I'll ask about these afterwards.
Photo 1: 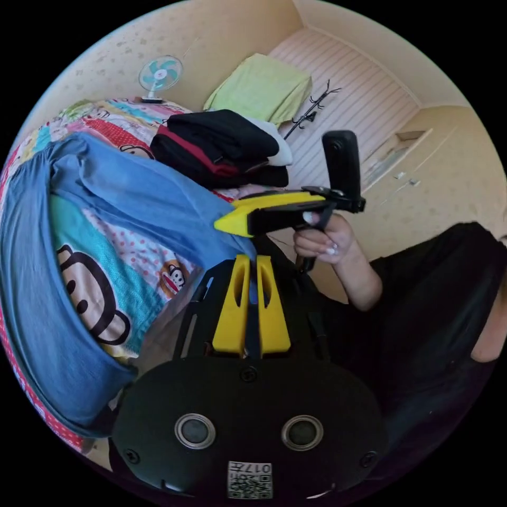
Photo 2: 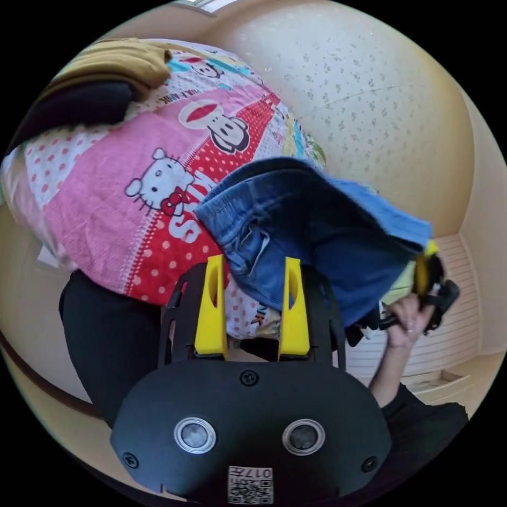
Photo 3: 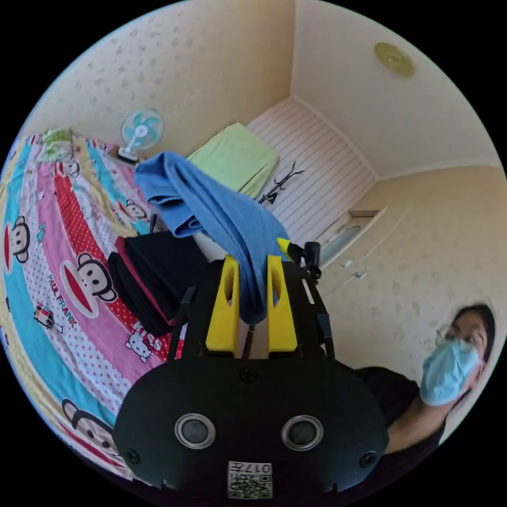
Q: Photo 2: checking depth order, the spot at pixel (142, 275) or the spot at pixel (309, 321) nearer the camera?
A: the spot at pixel (309, 321)
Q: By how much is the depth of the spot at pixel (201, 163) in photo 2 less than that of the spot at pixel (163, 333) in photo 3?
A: 156 mm
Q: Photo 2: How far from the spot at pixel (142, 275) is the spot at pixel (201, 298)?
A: 108 mm
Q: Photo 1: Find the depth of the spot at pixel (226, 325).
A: 70 mm
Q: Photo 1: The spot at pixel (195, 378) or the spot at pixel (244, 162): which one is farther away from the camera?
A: the spot at pixel (244, 162)
